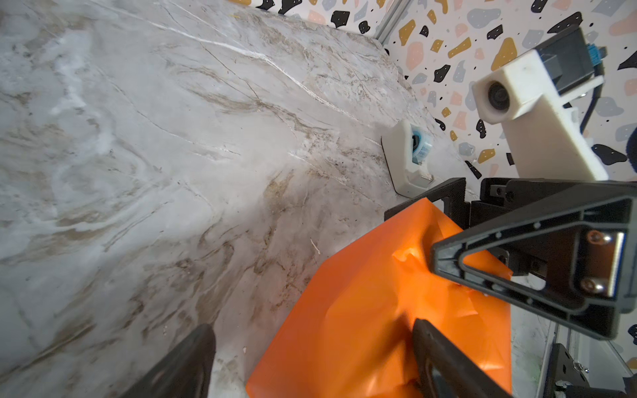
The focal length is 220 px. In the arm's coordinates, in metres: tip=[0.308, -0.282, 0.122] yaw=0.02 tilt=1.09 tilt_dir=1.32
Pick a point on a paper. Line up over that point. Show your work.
Paper: pixel (362, 327)
Spot straight below the gripper: (253, 343)
Error right in the image ≈ 0.018 m
Error up in the image ≈ 0.003 m
Image right, in the arm's axes = (cos(yaw), sin(yaw)) = (cos(0.02), sin(0.02)) = (1.000, 0.020)
Image up, in the arm's axes = (-sin(yaw), cos(yaw)) = (-0.020, 1.000)
Move = error right * image right + error up * image up = 0.018 * (1.000, 0.020) + 0.003 * (-0.020, 1.000) = (0.018, 0.003) m
Goal = tip + move = (0.308, -0.282) + (0.018, 0.003) = (0.326, -0.279) m
Length of the move = sqrt(0.018^2 + 0.003^2) = 0.018 m
Lined up before moving (within 0.02 m)? 0.018 < 0.02, so yes
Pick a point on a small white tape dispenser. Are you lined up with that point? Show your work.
Small white tape dispenser: pixel (410, 155)
Spot straight below the gripper: (253, 343)
Error right in the image ≈ 0.204 m
Error up in the image ≈ 0.241 m
Image right, in the arm's axes = (cos(yaw), sin(yaw)) = (cos(0.02), sin(0.02)) = (1.000, 0.020)
Image up, in the arm's axes = (-sin(yaw), cos(yaw)) = (-0.020, 1.000)
Move = error right * image right + error up * image up = 0.204 * (1.000, 0.020) + 0.241 * (-0.020, 1.000) = (0.199, 0.245) m
Goal = tip + move = (0.308, -0.282) + (0.199, 0.245) = (0.507, -0.037) m
Length of the move = sqrt(0.199^2 + 0.245^2) = 0.316 m
Lined up (within 0.02 m)? 0.316 >= 0.02, so no
